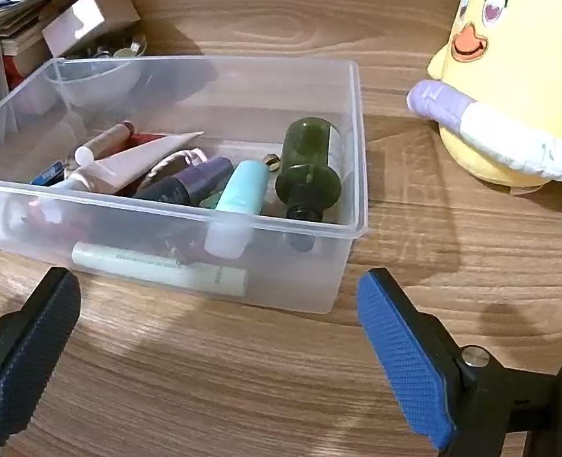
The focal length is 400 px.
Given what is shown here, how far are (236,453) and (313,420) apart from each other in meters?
0.038

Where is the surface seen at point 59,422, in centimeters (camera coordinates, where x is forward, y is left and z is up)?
(16.5, 10.6, -10.4)

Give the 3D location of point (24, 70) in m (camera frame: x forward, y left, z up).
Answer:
(0.310, 0.248, 0.149)

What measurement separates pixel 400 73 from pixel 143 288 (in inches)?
11.92

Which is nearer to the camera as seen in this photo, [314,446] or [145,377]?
[314,446]

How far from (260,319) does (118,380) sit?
0.082m

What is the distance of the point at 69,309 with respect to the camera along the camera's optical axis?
0.099 m

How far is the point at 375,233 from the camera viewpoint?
0.255 meters

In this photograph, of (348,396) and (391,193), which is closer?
(348,396)

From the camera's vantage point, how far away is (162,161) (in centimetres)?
26.4

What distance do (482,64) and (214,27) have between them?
25.9 centimetres

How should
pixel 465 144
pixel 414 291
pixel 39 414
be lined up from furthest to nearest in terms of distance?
pixel 465 144 → pixel 414 291 → pixel 39 414

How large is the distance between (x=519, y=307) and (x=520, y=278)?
0.022m

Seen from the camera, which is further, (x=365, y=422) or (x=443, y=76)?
(x=443, y=76)

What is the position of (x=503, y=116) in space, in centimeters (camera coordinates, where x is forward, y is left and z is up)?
(20.3, -13.3, 5.8)

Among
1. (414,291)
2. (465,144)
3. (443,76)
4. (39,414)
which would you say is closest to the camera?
(39,414)

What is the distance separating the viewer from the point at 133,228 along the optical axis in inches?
7.23

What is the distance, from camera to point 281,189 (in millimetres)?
250

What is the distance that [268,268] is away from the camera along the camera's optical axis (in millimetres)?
189

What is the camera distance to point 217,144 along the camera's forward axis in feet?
1.044

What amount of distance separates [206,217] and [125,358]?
3.72 inches

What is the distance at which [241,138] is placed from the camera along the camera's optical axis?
32.0 centimetres

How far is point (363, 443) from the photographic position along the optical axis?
168 millimetres
